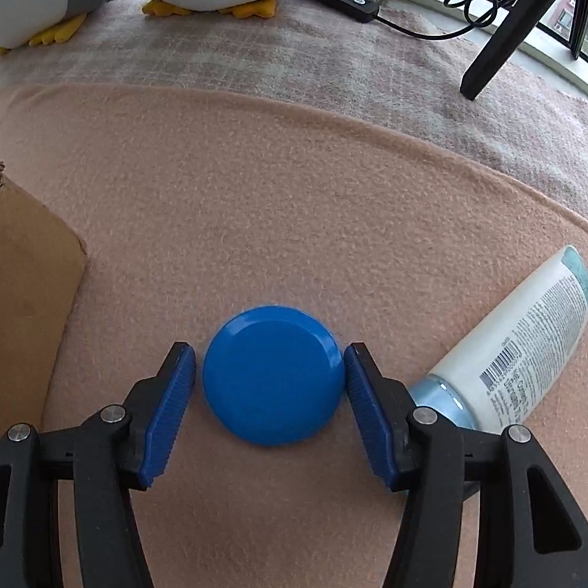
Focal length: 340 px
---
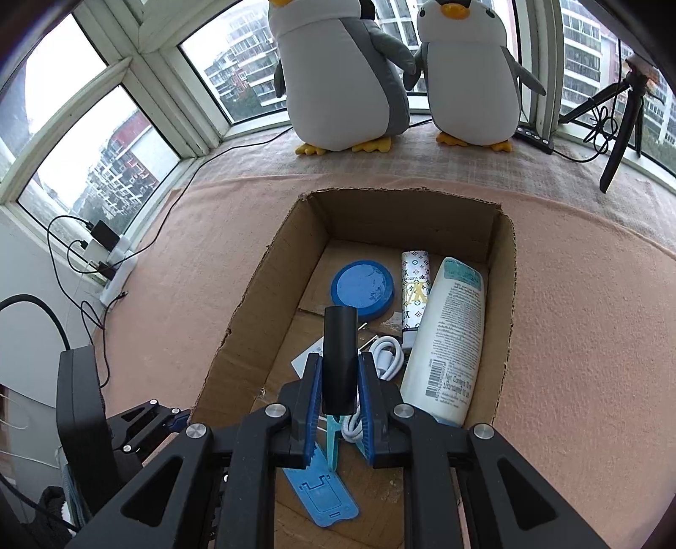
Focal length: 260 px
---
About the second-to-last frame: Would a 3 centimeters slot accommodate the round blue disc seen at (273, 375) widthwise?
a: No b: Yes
a
